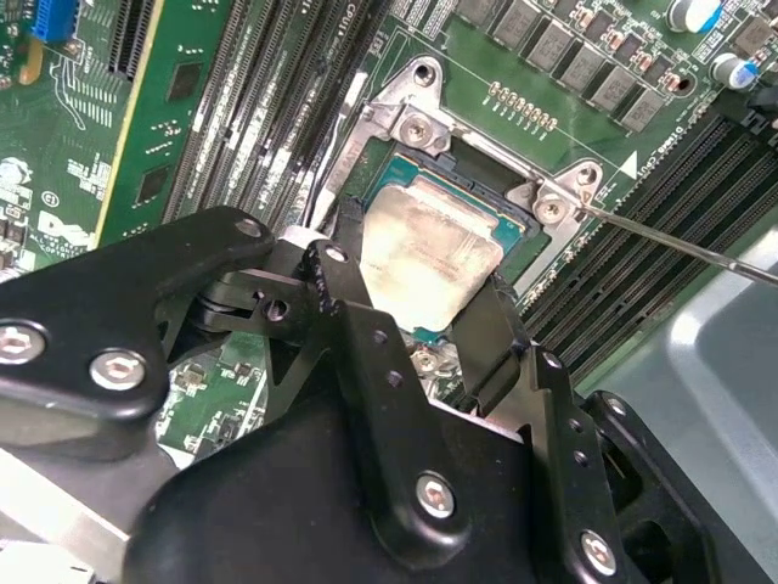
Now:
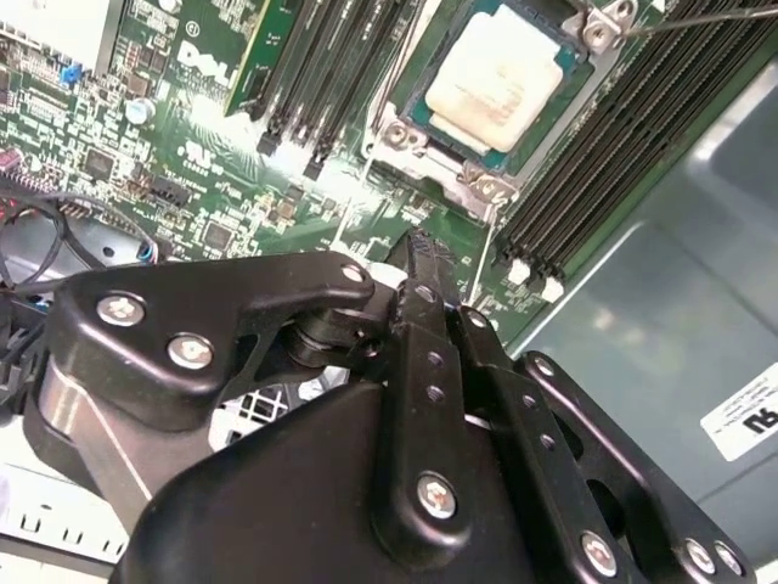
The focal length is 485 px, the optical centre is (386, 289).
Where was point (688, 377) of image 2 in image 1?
out of view
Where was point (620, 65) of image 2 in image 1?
[583, 233]
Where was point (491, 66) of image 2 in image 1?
[412, 245]
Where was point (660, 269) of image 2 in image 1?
hidden
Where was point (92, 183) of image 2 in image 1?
out of view
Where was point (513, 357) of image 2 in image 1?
hidden
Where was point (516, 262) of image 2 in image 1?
hidden
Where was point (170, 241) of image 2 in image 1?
hidden
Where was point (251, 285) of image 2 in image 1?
on the gripper
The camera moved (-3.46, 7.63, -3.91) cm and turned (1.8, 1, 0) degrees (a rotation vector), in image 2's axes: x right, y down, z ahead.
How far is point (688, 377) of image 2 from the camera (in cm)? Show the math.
In image 1: out of view, so can't triangulate
Depth by eye ≈ 16.5 cm
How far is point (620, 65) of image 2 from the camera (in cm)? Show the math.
In image 1: (583, 233)
Lens distortion: small
Corrected for the turn = (583, 233) rotated by (-1.8, -1, 0) degrees = (573, 249)
Disparity in y = 249 − 65 = 184 px
Pixels from centre = 249 − 289 = -40 px
Depth = (focal length × move down − pixels from centre × move ahead) / disparity = (485 × 7.63 − (-40) × (-3.91)) / 184 = (3700.55 − 156.4) / 184 = 3544.15 / 184 = 19.3 cm
